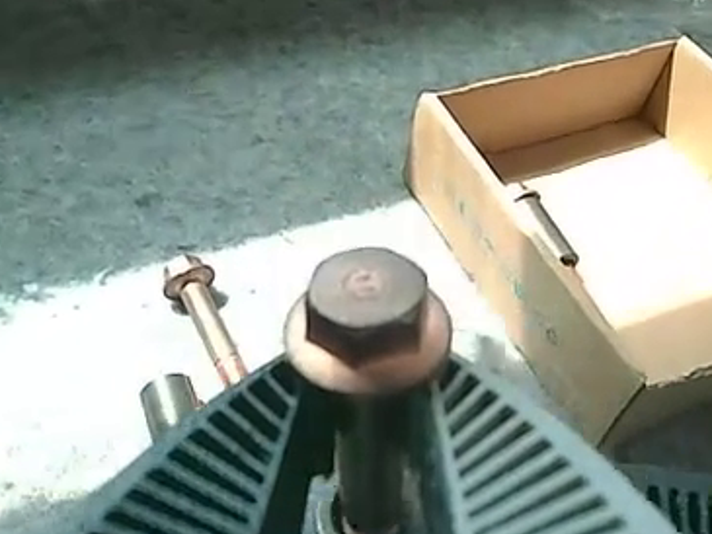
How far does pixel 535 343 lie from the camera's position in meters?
0.330

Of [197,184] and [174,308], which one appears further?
[197,184]

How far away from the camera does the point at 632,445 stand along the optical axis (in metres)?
0.321

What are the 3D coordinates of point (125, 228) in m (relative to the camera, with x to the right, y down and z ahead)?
(-0.092, -0.015, 0.359)

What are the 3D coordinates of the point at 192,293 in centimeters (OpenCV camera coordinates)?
(-6.0, 1.0, 32.8)

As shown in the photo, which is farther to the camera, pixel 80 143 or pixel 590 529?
pixel 80 143

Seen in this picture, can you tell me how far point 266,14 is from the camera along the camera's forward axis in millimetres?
467

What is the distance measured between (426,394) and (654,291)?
0.281 m

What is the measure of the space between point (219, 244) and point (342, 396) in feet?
0.830

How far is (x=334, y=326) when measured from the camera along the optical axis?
4.41 inches

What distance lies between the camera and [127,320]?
33.1 cm

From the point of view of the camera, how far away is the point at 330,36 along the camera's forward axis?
46.2 centimetres

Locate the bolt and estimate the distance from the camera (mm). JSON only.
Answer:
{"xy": [367, 308], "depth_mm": 113}

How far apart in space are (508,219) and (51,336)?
17.0 cm

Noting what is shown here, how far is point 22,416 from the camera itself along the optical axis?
302mm

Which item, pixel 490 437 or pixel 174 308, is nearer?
pixel 490 437

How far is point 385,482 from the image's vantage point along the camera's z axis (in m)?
0.123

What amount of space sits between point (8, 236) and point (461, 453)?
28.9 centimetres
